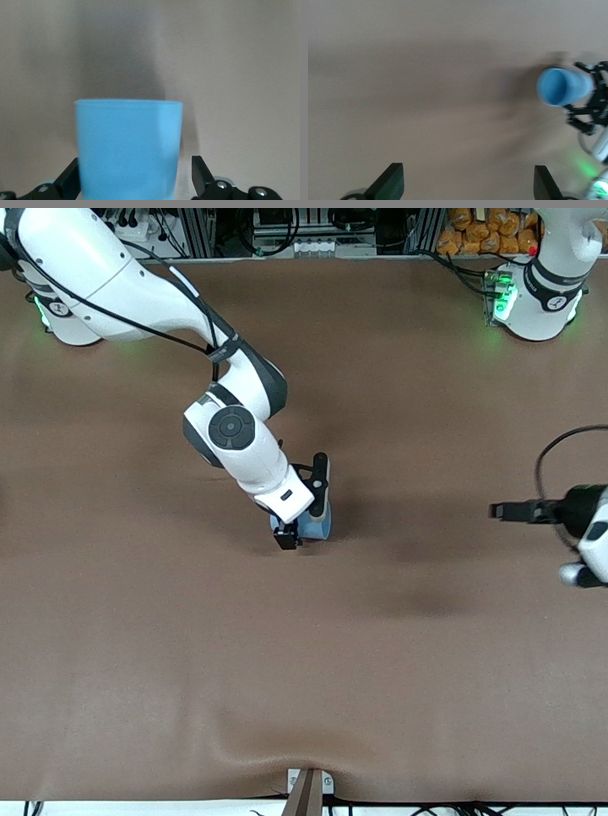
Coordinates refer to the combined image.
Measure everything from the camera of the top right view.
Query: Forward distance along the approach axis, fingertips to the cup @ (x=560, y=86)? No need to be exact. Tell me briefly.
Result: Around 295 mm forward.
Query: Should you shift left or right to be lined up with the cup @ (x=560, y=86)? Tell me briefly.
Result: Right, as far as I can tell.
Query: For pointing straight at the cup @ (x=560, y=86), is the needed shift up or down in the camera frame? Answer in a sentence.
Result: The gripper should go up.
